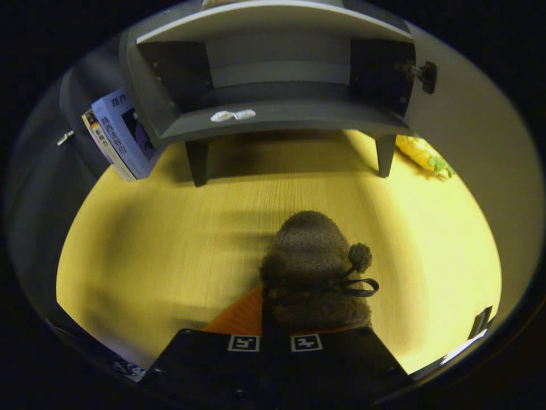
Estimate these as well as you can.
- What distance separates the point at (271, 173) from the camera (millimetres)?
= 332
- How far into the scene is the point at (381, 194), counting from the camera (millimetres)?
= 285
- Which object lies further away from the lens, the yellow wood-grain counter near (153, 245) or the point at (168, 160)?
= point at (168, 160)
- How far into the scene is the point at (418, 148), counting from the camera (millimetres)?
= 276
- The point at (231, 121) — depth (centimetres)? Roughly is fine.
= 20
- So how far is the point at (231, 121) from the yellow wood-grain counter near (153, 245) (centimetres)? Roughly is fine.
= 24
